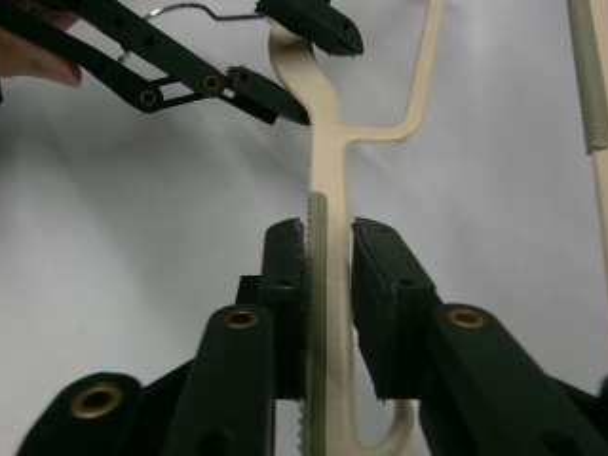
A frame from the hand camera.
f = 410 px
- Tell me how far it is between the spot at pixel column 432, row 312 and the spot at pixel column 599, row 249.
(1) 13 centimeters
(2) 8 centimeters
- 1
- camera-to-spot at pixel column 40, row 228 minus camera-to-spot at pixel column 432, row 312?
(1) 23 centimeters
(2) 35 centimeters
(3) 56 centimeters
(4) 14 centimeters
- 4
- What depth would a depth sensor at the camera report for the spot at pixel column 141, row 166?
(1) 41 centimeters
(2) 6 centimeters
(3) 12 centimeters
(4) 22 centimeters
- 4
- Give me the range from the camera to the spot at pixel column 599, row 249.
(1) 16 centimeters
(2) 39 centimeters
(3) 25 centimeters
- 1
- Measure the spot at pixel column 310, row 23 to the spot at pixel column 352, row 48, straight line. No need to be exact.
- 2 centimeters
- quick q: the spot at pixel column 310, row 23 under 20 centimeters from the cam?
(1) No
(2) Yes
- 2
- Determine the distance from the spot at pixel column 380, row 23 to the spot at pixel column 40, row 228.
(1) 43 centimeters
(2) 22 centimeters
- 2
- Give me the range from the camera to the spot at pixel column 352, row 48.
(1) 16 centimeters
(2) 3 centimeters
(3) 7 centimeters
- 1
